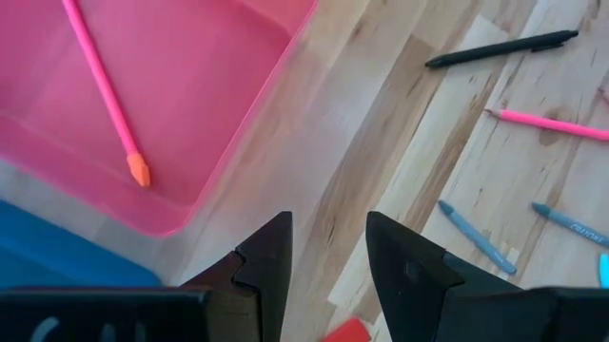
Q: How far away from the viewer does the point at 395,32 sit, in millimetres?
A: 261mm.
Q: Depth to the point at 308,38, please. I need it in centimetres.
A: 25.3cm.
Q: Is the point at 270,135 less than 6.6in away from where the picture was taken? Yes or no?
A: No.
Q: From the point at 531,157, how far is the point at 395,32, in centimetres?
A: 16.2cm.
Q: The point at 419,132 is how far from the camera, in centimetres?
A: 25.9cm.
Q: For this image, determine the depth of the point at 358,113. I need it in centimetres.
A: 25.4cm.
